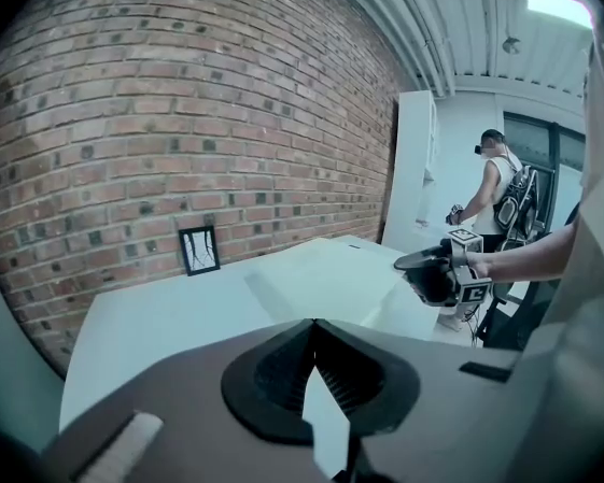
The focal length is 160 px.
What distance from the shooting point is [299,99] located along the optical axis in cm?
56.3

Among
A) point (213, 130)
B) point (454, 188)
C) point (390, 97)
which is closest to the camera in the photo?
point (213, 130)

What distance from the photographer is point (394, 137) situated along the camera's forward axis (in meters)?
1.193

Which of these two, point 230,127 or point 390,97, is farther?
point 390,97

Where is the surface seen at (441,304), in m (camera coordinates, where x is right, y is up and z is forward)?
(0.275, -0.128, 0.247)

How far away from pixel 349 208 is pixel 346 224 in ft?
0.355

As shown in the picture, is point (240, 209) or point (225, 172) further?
point (240, 209)

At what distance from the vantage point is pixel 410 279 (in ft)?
1.003

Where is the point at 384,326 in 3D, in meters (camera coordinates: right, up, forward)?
(0.195, -0.204, 0.335)

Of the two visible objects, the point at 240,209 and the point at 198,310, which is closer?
the point at 198,310

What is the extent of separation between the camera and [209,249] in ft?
1.683

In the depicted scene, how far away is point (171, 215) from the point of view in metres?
0.428

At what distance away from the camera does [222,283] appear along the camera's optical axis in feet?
1.549

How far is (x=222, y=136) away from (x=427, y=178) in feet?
5.924

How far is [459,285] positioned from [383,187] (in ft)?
4.222

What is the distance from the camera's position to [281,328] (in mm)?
95

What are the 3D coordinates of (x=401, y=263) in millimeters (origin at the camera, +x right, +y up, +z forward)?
(211, -47, 312)

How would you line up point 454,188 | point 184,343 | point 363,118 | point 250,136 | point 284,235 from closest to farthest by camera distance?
point 184,343 → point 250,136 → point 284,235 → point 363,118 → point 454,188

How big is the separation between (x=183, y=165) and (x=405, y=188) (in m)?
1.427

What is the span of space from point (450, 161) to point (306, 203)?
2.339m

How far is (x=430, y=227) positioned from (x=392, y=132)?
3.323 feet

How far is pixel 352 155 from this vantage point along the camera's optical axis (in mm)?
891

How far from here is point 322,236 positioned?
91.8cm
